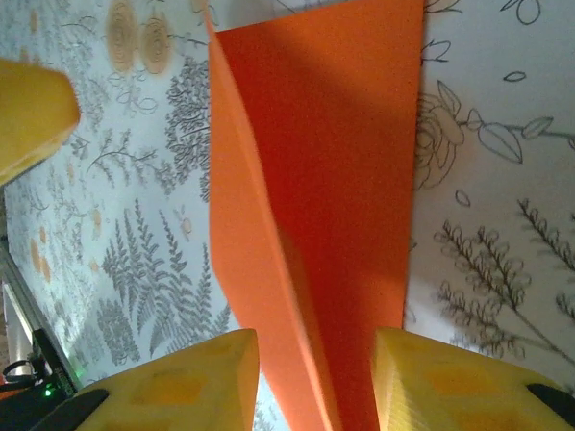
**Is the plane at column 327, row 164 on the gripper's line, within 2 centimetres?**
nope

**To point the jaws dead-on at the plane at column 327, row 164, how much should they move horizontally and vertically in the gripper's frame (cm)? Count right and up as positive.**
0.4, 3.3

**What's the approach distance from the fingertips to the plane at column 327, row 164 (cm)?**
4.1

